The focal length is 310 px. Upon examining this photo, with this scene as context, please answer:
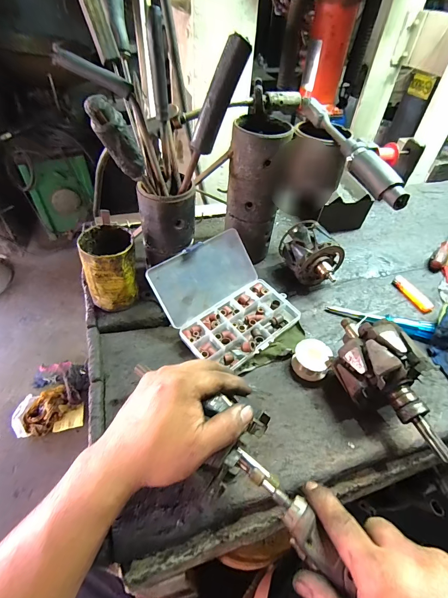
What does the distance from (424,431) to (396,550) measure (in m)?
0.174

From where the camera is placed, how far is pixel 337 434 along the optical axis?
15.75 inches

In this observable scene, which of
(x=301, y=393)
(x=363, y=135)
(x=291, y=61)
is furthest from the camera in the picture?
(x=363, y=135)

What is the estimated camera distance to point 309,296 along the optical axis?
0.555 meters

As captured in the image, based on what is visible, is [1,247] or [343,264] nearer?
[343,264]

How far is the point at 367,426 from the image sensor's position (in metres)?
0.407

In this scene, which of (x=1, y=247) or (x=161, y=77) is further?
(x=1, y=247)

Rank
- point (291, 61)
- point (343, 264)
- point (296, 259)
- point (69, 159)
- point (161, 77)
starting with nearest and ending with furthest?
point (161, 77) → point (296, 259) → point (343, 264) → point (291, 61) → point (69, 159)

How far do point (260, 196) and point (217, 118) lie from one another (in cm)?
14.8

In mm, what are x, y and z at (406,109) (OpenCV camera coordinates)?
(1197, -1240, 2042)

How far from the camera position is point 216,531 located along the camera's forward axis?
33.8 cm

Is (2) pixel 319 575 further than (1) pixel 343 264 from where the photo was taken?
No

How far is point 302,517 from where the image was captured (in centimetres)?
26.7

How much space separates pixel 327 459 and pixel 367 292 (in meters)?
0.311

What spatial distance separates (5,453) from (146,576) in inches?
42.65

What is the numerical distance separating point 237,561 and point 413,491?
17.73 inches

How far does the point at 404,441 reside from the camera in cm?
39.7

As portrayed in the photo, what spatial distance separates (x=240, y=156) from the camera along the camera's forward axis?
0.461m

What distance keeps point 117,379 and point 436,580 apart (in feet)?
1.215

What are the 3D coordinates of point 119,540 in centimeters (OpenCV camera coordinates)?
(-10.3, 23.9, 30.7)

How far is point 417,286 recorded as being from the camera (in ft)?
1.947

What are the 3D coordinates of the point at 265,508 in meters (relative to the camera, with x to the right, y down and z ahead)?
(0.047, 0.239, 0.354)

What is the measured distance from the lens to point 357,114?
1123mm
